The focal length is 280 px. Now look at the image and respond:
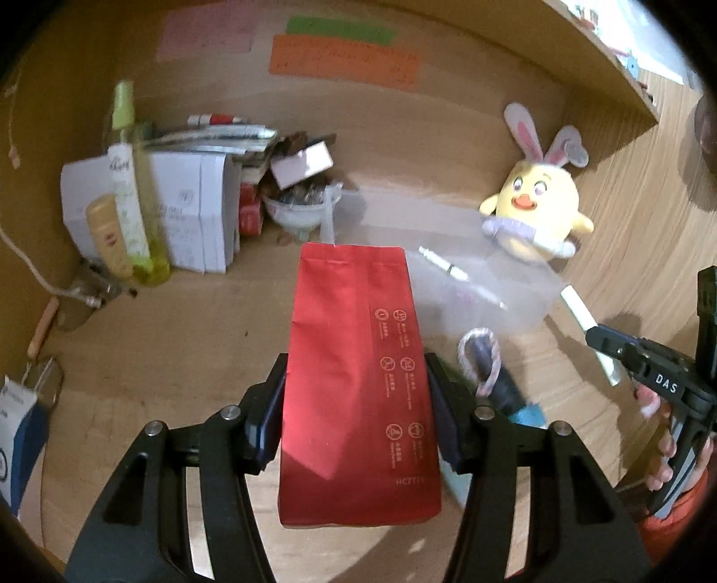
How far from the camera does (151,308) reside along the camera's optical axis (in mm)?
224

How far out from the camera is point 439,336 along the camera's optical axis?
261mm

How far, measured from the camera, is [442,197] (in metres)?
0.457

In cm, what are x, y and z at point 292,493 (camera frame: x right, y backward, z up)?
(-2.0, -6.5, -6.2)

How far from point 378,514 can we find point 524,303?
0.247 meters

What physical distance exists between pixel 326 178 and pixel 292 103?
0.407ft

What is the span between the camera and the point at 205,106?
0.278 metres

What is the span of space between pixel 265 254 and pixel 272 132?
5.72 inches

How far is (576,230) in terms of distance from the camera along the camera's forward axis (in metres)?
0.329

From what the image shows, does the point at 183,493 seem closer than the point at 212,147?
Yes

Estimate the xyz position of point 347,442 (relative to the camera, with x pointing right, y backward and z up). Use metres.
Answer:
(-0.003, -0.079, -0.049)

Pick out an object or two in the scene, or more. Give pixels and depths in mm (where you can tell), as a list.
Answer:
- clear plastic bin [515,286]
- red foil pouch [354,367]: 98 mm
- green spray bottle [130,188]

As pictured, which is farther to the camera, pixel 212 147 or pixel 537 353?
pixel 537 353

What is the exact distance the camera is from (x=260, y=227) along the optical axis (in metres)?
0.331

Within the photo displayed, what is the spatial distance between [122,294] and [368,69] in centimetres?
42.5

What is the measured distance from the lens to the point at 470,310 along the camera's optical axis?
23.8cm

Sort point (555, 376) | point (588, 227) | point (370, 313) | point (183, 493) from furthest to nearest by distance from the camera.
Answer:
point (588, 227) > point (555, 376) > point (370, 313) > point (183, 493)

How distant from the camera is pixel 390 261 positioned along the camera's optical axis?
136 mm
